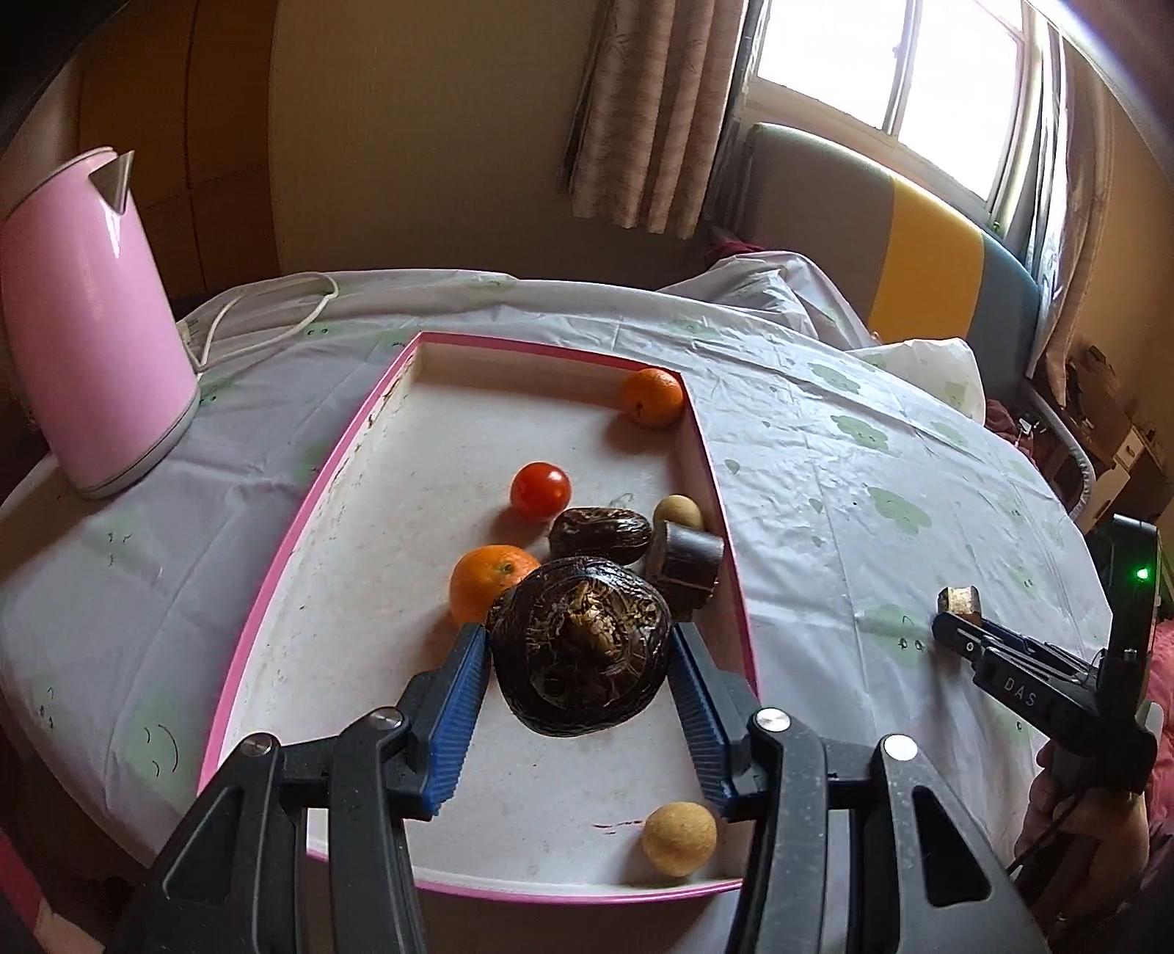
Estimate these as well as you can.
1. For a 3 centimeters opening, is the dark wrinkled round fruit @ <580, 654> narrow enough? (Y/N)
N
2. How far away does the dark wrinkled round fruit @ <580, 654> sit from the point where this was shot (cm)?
Close to 10 centimeters.
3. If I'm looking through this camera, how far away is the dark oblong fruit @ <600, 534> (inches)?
Estimated at 7 inches.
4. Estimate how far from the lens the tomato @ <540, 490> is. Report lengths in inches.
Maybe 8 inches.
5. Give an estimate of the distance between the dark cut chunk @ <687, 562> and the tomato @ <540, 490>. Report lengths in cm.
That's roughly 8 centimeters.
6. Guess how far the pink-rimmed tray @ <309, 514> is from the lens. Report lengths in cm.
17 centimeters or so.
